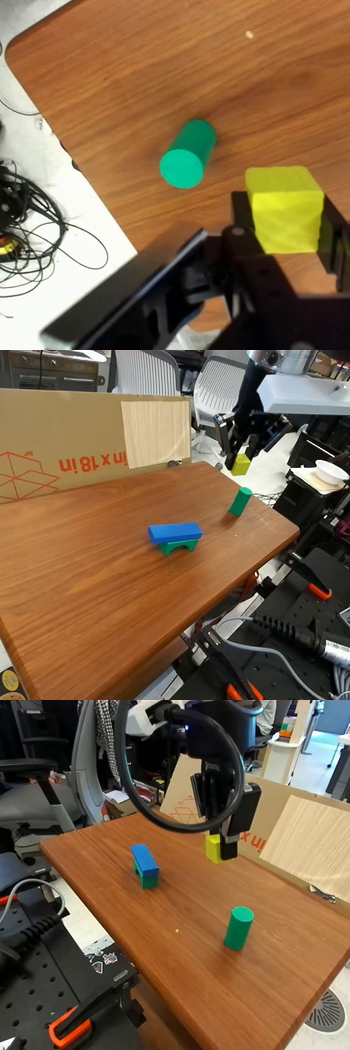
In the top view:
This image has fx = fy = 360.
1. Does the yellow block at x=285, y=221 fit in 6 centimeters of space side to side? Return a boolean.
True
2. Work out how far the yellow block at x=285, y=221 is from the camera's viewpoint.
Estimated at 5.9 inches.
